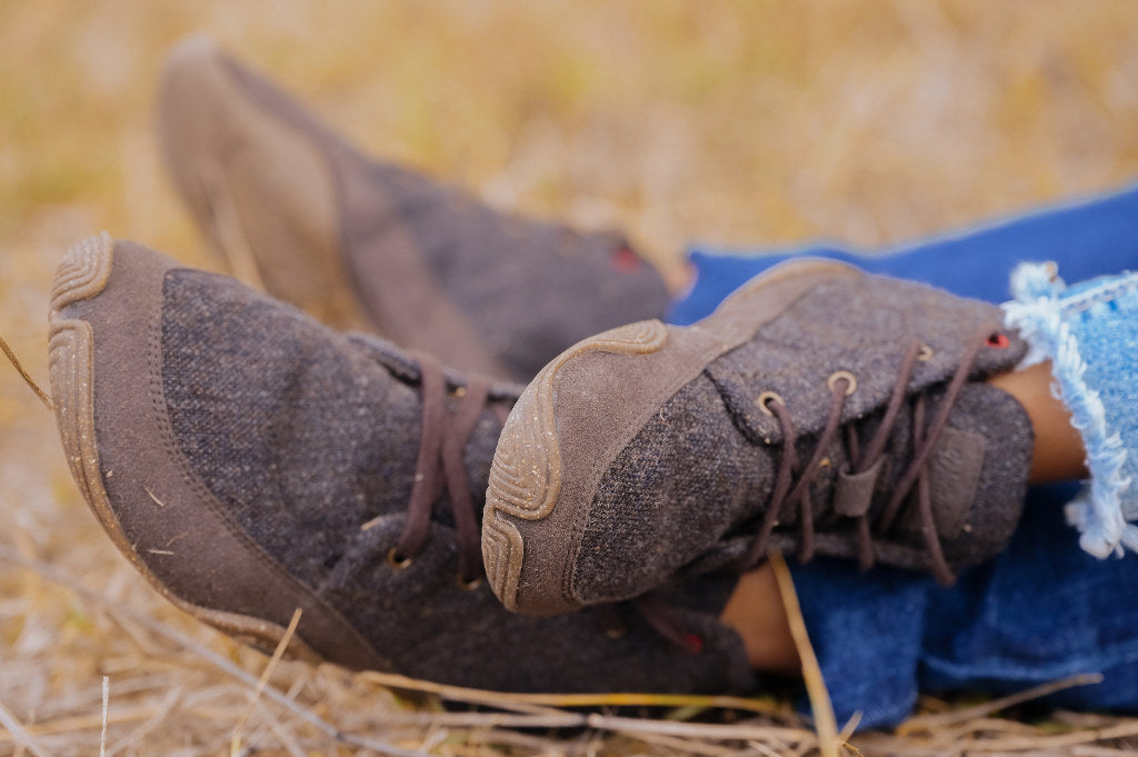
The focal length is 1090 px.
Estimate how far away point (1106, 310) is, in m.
0.27
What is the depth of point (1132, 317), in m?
0.26
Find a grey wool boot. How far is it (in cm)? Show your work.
Pixel: (323, 486)
Opposite edges: (50, 327), (745, 685)
Span in pixels = √((745 − 50)² + (685 − 327)²) = 782 px
Physical span ≈ 19.0 cm
Distance from the camera = focal length × physical span / span in pixels = 1090 × 19.0 / 782 = 26.5 cm
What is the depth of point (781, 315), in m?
0.28
